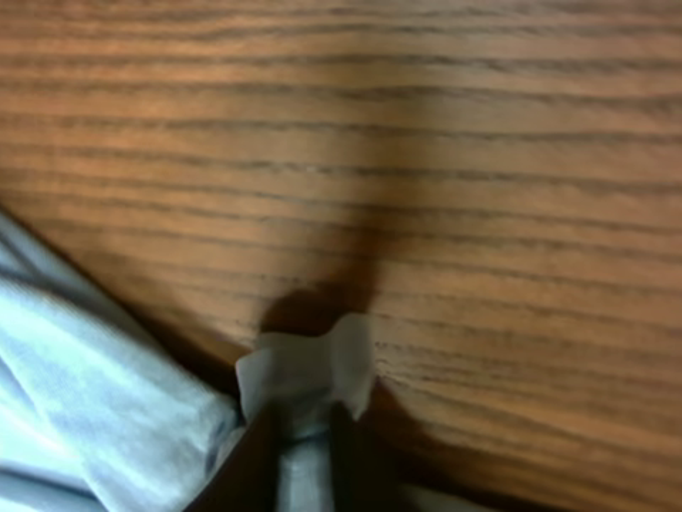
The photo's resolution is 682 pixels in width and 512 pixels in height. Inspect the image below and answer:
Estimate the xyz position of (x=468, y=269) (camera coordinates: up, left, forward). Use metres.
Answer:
(-0.004, -0.033, 0.126)

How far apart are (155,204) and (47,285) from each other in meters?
0.041

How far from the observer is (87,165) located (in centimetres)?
12.3

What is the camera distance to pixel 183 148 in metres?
0.121

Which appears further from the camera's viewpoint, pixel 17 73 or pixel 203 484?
pixel 203 484

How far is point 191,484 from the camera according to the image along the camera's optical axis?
13.7 centimetres

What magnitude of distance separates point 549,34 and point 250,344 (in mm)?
110

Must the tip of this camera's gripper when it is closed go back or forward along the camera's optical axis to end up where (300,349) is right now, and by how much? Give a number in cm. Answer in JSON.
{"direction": "forward", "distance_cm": 3.2}

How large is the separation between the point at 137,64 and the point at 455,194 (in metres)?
0.089

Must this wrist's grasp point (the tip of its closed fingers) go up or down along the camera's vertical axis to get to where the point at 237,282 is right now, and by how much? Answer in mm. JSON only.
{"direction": "up", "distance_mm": 27}

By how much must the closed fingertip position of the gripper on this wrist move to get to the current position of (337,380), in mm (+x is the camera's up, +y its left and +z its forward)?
(2, -7, 27)

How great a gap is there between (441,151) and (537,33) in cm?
3.3

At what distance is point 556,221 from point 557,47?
0.134 feet

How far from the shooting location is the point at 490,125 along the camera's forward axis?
0.377 ft

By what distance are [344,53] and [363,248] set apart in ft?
0.162

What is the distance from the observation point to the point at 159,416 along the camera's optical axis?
13.2cm

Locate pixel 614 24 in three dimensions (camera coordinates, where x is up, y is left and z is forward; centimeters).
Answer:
(5.2, -6.1, 10.7)

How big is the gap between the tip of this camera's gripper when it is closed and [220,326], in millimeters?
51

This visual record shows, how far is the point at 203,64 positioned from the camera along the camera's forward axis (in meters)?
0.114

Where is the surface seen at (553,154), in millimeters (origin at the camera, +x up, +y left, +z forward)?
(25, -51, 116)

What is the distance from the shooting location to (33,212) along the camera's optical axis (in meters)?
0.128

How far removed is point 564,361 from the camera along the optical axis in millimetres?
131

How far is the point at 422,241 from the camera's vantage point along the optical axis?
12.4 cm

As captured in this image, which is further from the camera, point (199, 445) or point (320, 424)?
point (199, 445)

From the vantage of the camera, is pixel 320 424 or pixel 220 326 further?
pixel 220 326
